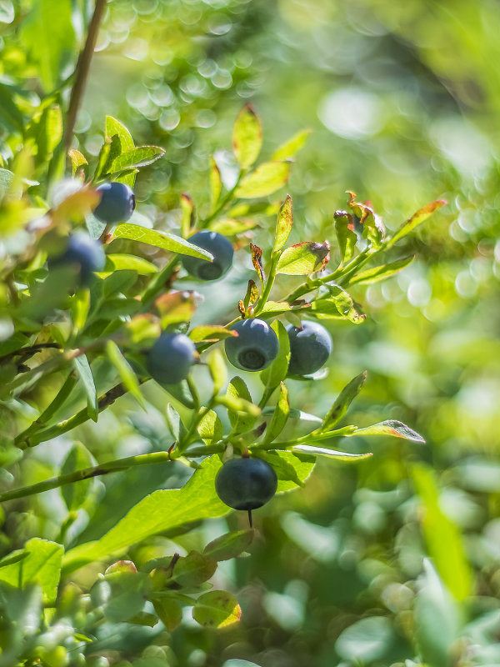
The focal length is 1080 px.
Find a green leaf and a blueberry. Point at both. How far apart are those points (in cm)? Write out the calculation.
Green leaf: at (157, 516), depth ≈ 15.4 cm
Blueberry: at (246, 483), depth ≈ 13.2 cm
Offset across the image ≈ 1.5 cm
Depth offset = 15.4 - 13.2 = 2.2 cm
Distance = √(offset across the image² + depth offset²) = √(1.5² + 2.2²) = 2.7 cm
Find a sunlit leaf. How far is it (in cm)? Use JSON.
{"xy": [263, 180], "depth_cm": 14.9}
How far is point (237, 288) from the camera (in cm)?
19.1
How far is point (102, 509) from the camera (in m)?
0.174
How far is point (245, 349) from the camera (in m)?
0.136
